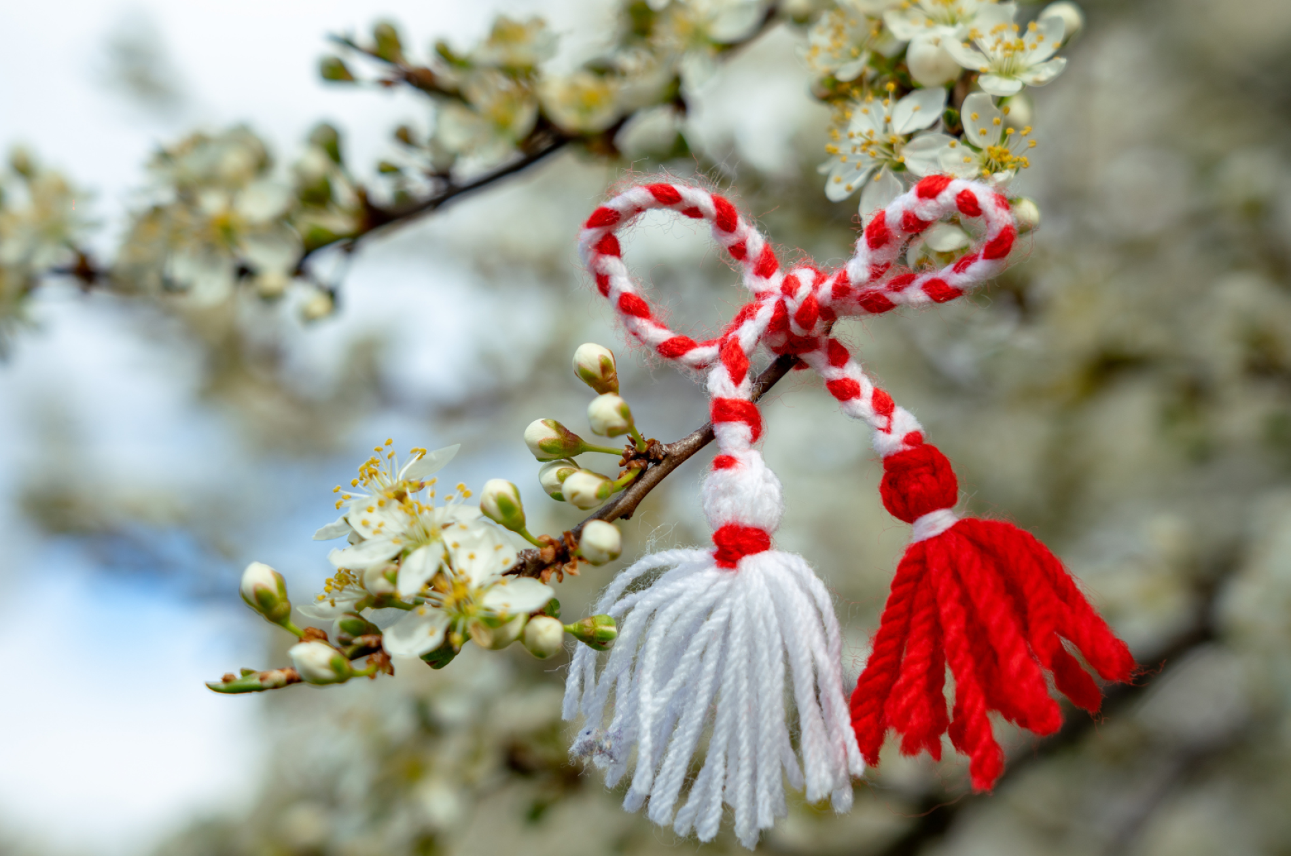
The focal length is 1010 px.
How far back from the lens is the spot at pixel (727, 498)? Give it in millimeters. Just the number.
139
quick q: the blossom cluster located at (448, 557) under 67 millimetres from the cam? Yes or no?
No.
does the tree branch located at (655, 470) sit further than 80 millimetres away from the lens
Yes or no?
Yes.
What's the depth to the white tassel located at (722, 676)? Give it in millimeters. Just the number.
140
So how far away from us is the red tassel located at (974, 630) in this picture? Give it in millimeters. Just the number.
136
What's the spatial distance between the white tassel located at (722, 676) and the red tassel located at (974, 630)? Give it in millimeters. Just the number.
35
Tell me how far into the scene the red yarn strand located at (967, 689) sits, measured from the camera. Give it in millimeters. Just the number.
131
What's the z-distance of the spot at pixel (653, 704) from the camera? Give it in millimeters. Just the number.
138
